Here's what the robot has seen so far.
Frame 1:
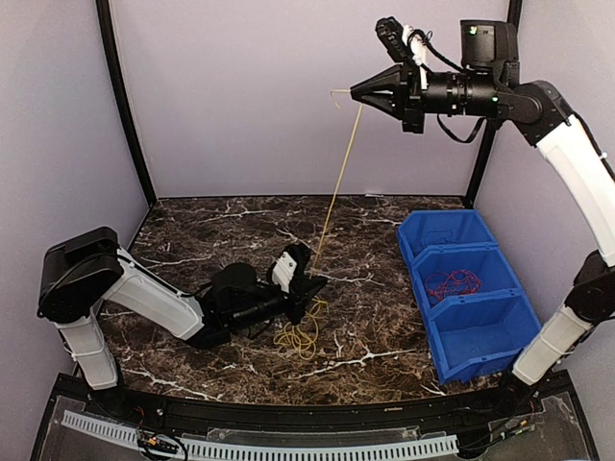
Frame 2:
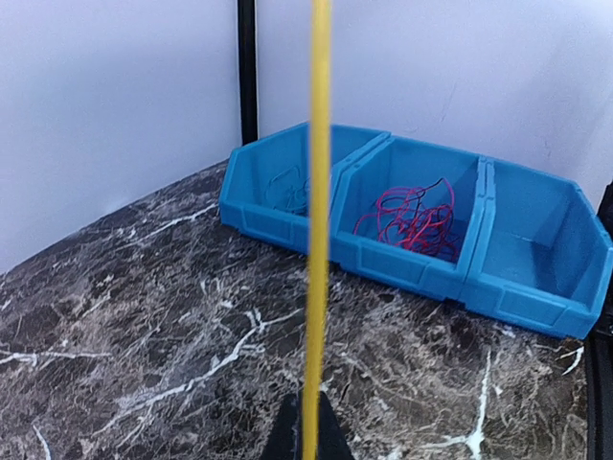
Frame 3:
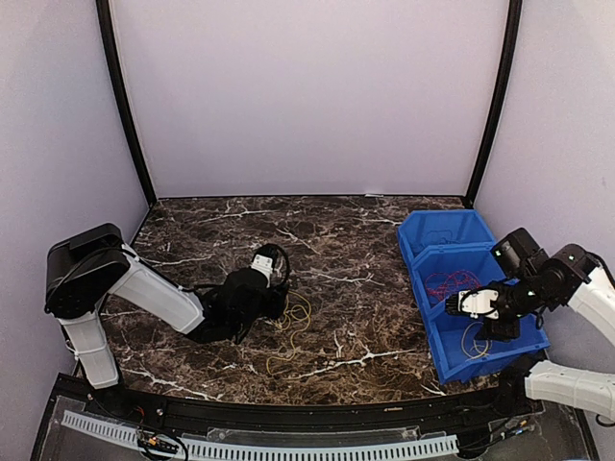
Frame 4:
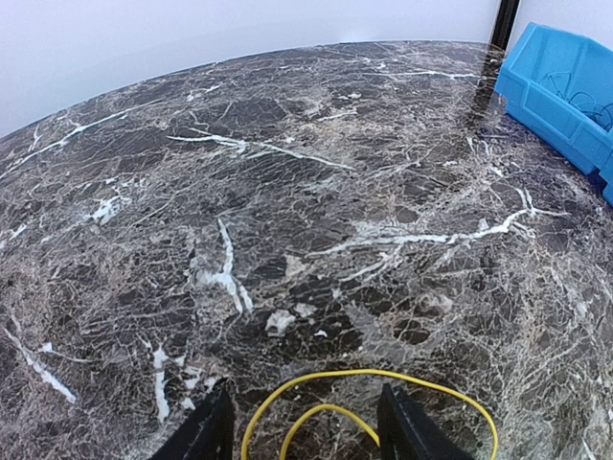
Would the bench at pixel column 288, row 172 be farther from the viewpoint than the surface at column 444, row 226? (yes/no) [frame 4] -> yes
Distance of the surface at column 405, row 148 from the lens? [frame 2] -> Around 18.8 inches.
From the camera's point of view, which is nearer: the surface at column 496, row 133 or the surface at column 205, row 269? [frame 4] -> Should be the surface at column 205, row 269.
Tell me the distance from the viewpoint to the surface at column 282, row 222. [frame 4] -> Close to 8.3 inches.
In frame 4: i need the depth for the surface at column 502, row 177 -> 9.6 inches from the camera.
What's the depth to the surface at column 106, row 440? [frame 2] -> It's 7.5 inches away.
